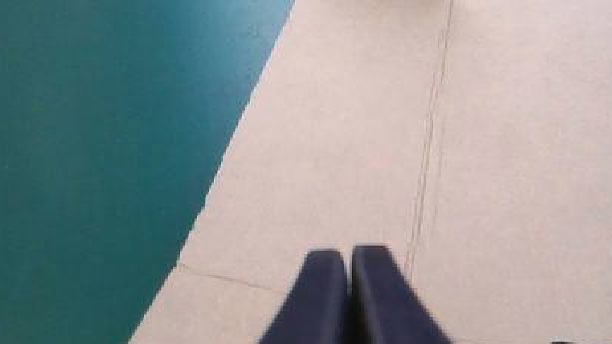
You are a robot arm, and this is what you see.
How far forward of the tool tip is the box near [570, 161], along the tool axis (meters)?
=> 0.207 m.
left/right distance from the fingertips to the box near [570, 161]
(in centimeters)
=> 10.6 cm to the right.
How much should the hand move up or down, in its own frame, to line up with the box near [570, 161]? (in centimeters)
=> 7.2 cm down.
